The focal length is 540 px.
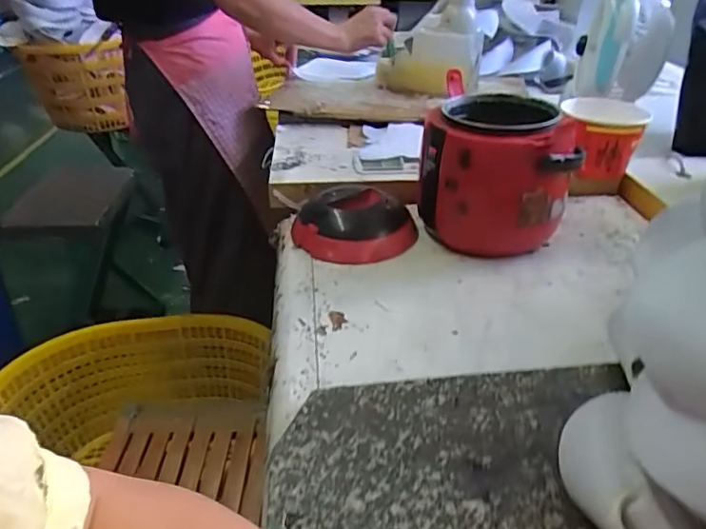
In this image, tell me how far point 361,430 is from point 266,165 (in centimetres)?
54.2

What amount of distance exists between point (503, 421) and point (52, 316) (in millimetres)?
1720

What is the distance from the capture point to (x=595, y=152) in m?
0.763

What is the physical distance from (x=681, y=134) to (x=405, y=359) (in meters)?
0.668

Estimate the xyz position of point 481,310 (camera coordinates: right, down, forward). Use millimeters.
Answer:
(137, 49, 579)

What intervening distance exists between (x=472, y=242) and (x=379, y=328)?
0.184 m

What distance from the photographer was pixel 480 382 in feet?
1.549

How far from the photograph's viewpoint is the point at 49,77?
1.576 m

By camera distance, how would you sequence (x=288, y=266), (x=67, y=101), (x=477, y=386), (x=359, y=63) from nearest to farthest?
(x=477, y=386) → (x=288, y=266) → (x=359, y=63) → (x=67, y=101)

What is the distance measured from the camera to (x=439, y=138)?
24.57 inches

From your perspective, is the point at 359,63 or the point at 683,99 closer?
the point at 683,99

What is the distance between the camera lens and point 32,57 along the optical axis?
5.140 feet

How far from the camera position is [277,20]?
0.879 meters

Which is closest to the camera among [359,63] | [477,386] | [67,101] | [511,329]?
[477,386]

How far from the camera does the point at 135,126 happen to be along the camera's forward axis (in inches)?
46.06

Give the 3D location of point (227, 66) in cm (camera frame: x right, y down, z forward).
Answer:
(-22.6, -35.9, 98.2)

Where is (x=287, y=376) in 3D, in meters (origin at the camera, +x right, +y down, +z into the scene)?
(-0.062, 0.106, 0.513)

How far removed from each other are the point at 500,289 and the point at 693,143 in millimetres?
503

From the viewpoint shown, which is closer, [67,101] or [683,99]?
[683,99]

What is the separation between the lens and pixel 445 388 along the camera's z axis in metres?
0.468

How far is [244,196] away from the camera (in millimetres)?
1070

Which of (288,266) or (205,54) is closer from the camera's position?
(288,266)

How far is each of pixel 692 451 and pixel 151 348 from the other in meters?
1.138
